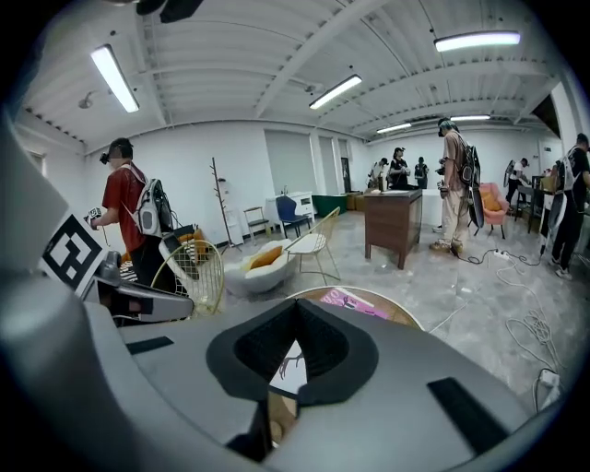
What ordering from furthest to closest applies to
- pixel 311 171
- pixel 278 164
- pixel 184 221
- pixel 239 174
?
pixel 311 171 > pixel 278 164 > pixel 239 174 > pixel 184 221

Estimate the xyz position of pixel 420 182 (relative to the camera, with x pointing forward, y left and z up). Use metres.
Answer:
(3.458, -3.962, 1.565)

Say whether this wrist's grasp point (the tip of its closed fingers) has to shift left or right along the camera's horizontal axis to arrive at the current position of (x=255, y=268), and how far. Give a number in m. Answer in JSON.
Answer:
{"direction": "left", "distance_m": 0.343}

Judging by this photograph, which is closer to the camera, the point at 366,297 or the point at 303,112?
the point at 366,297

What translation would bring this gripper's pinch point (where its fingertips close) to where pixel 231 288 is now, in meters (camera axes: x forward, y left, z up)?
(1.077, 0.604, -0.483)

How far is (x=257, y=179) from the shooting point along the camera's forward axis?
2988mm

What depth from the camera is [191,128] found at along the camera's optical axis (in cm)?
202.9

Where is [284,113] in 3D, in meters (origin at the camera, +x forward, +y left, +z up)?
(2.800, 0.308, 2.851)

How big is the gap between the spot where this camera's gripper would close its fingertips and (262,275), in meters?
1.038

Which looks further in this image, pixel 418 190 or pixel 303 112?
pixel 303 112

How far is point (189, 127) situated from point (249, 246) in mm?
2762

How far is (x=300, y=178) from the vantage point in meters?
3.671

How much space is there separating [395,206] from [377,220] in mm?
230

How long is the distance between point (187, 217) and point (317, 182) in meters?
3.453

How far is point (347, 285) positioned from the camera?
117.1 centimetres

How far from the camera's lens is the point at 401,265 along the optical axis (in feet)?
3.851

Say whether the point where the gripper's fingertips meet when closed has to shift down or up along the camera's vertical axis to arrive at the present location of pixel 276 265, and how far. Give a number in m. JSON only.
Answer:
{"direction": "down", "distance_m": 0.238}

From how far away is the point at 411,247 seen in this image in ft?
4.198

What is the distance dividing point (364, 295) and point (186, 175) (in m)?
3.266

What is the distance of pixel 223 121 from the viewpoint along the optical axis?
7.639ft

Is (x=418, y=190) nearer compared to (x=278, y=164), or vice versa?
(x=418, y=190)

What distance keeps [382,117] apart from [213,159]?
14.818 ft

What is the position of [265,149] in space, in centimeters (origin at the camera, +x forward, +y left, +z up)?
(297.9, 73.3, 191.5)

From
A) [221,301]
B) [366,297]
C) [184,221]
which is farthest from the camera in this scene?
[184,221]

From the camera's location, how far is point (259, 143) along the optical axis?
286.2 centimetres

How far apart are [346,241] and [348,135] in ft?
14.327

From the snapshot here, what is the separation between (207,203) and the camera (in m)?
2.519
